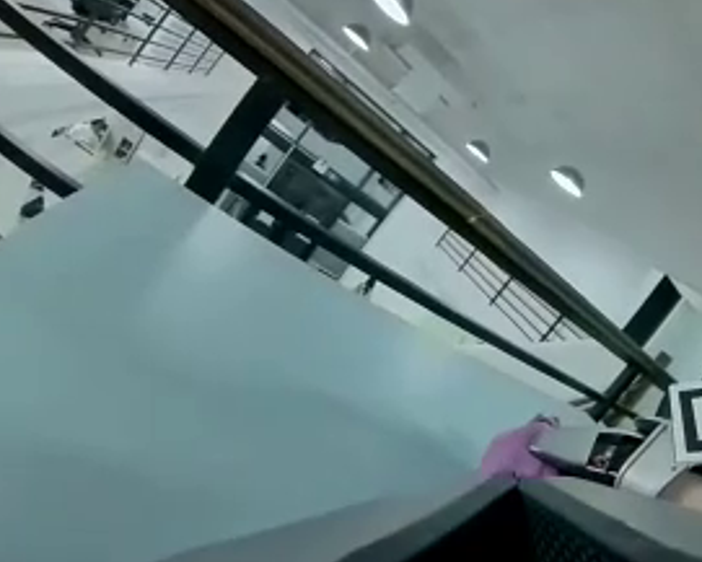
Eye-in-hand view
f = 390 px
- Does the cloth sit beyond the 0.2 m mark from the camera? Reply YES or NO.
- YES
